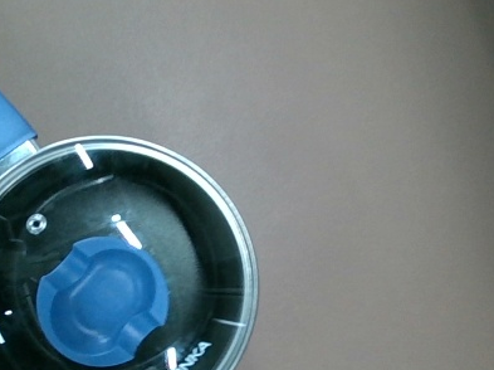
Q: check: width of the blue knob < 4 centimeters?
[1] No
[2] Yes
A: [1] No
